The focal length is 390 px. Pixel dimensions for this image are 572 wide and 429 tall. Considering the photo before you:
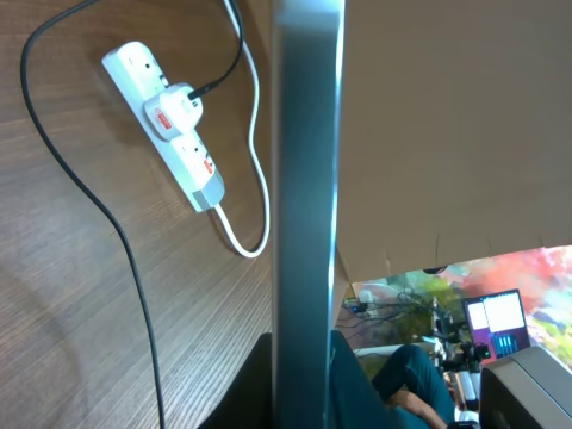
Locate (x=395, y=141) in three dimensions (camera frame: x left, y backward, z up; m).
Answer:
(-0.228, -0.798, 0.153)

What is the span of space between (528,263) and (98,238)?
8.133 feet

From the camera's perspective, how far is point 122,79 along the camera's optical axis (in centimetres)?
41.9

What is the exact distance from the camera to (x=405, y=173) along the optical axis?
81.9cm

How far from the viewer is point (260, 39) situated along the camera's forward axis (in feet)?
2.633

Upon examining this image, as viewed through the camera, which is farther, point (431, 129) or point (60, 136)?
point (431, 129)

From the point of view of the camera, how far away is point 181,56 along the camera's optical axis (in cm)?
54.2

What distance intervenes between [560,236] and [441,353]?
59.82 inches

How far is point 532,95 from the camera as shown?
0.700m

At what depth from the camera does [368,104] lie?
2.575ft

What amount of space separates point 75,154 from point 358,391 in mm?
372

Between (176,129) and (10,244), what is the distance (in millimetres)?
194

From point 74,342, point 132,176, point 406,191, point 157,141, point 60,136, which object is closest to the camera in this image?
point 74,342

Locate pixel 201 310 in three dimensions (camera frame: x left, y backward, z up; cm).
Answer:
(10.0, -46.7, -11.5)

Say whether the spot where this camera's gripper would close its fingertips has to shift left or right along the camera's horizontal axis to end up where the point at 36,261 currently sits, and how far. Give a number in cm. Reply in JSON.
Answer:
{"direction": "left", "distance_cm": 19.9}

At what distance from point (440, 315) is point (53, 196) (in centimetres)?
235.9

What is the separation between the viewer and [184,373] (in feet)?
1.378

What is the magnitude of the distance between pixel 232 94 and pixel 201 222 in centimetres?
25.6

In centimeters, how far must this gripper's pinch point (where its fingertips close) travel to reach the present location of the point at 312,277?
5.3

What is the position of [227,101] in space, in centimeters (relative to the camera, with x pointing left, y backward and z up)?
(9.5, -62.9, 18.2)

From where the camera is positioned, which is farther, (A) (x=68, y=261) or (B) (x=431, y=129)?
(B) (x=431, y=129)

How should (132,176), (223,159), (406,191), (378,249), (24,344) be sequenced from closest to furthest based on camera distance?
(24,344) < (132,176) < (223,159) < (406,191) < (378,249)

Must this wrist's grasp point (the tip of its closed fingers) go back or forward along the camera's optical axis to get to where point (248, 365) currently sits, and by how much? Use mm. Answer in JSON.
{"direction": "back", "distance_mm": 21}

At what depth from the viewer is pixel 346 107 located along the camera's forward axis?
0.800 meters

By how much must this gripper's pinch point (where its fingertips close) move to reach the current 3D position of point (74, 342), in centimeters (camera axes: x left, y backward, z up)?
(17.7, -22.7, -7.2)

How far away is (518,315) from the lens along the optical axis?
221.3 centimetres

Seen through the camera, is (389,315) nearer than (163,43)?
No
